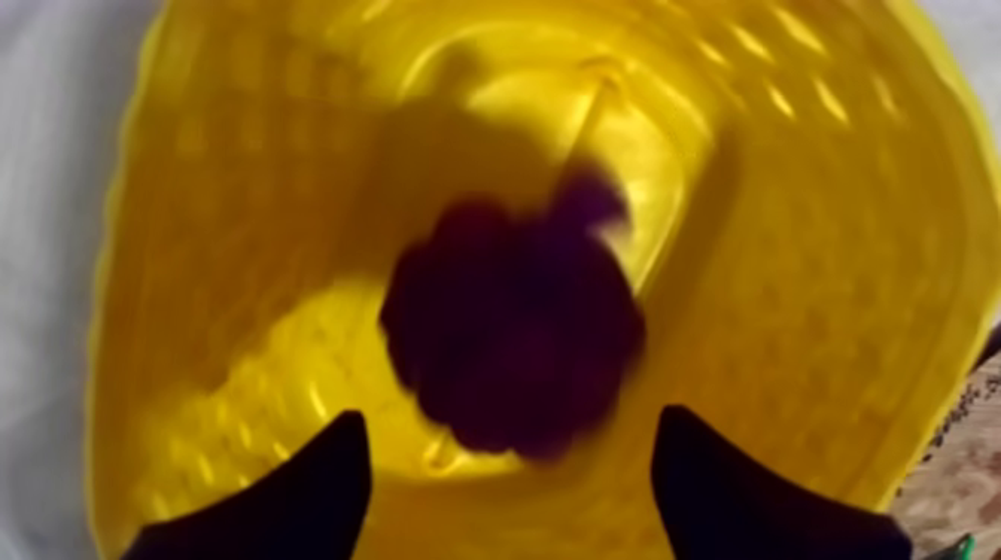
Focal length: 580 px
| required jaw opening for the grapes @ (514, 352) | 9.3cm. |
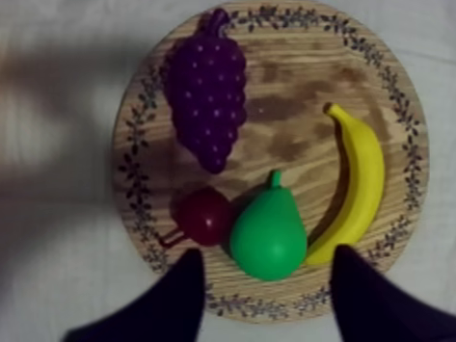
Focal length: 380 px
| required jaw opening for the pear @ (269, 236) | 6.7cm. |
